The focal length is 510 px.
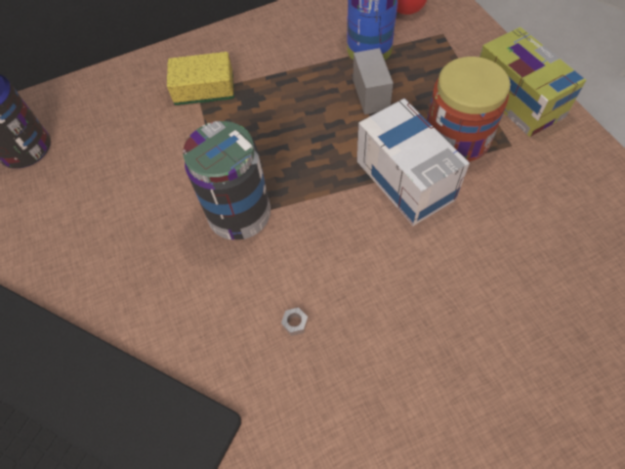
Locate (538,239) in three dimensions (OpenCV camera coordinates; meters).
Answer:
(0.270, 0.006, 0.609)

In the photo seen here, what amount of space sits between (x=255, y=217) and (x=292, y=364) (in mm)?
173

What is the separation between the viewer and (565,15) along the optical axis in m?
2.038

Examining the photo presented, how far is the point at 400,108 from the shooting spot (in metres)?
0.618

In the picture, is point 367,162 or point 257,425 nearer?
point 257,425

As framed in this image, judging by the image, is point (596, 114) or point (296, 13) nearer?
point (296, 13)

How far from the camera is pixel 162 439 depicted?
20.01 inches

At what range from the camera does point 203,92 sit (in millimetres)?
725

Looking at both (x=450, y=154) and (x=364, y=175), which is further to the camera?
(x=364, y=175)

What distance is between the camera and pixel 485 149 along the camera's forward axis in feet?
2.156

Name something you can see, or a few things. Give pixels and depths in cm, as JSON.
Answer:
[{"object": "box", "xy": [410, 161], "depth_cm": 57.9}, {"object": "nut", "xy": [291, 315], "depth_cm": 56.9}, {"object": "jar", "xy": [469, 105], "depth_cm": 57.9}]

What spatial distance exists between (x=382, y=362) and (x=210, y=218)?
25.2 cm

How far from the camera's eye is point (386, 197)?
0.649 metres

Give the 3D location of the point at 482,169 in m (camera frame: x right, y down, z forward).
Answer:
(0.221, -0.084, 0.663)

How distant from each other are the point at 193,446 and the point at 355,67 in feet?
1.704

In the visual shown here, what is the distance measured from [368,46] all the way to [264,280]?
379 millimetres

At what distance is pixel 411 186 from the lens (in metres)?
0.574

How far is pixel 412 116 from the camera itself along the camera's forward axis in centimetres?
61.1
